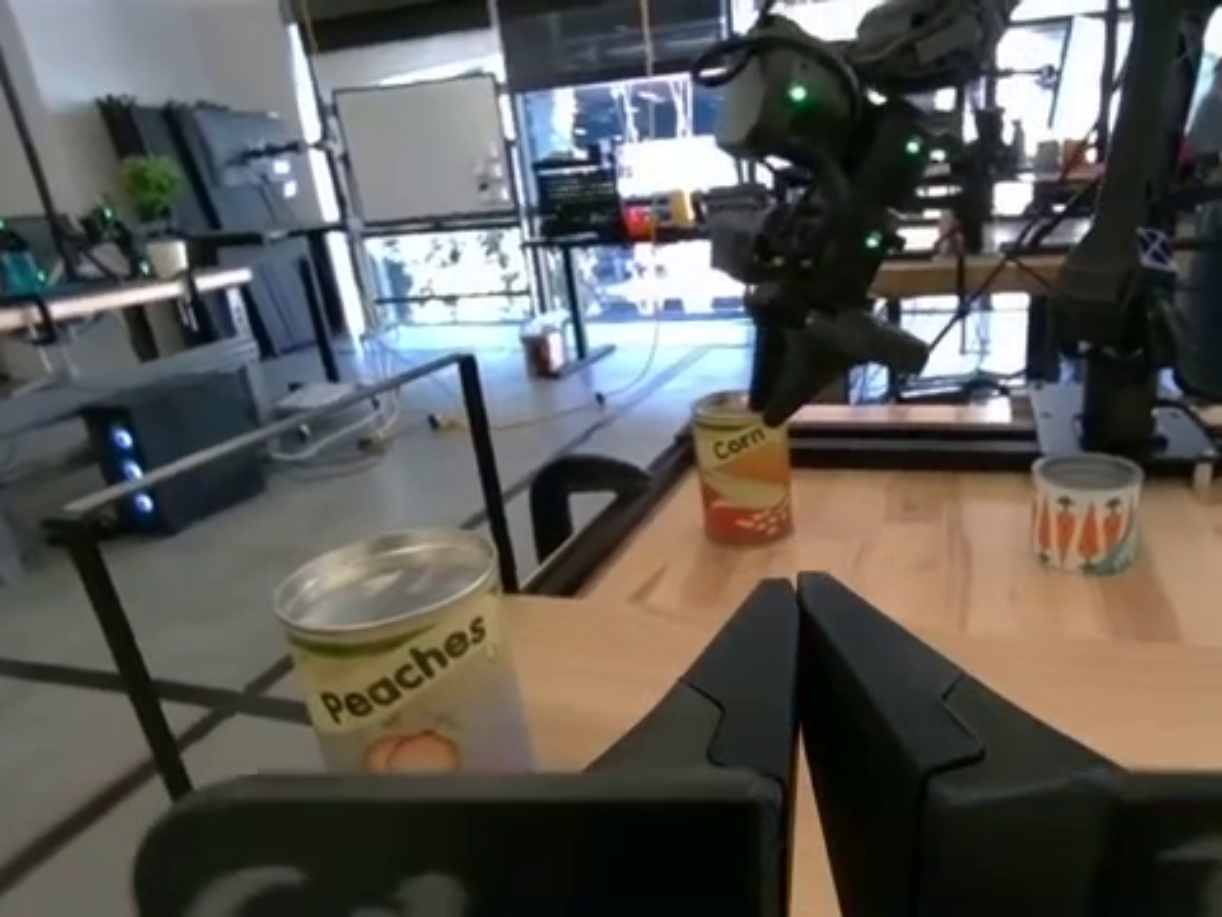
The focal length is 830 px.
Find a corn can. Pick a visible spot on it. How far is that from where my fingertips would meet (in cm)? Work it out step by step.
Where the fingertips would meet: pixel (789, 611), depth ≈ 11.0 cm
Corn can: pixel (744, 472), depth ≈ 56.7 cm
Ahead = object depth - fingertip depth = 56.7 - 11.0 = 45.7 cm
Right of the fingertips ≈ 1.1 cm
Down from the fingertips ≈ -1.5 cm
Distance = sqrt(ahead^2 + right^2 + down^2) = sqrt(45.7^2 + 1.1^2 + (-1.5)^2) = 45.7 cm
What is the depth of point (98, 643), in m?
2.277
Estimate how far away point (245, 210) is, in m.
4.185
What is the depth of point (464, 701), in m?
0.255
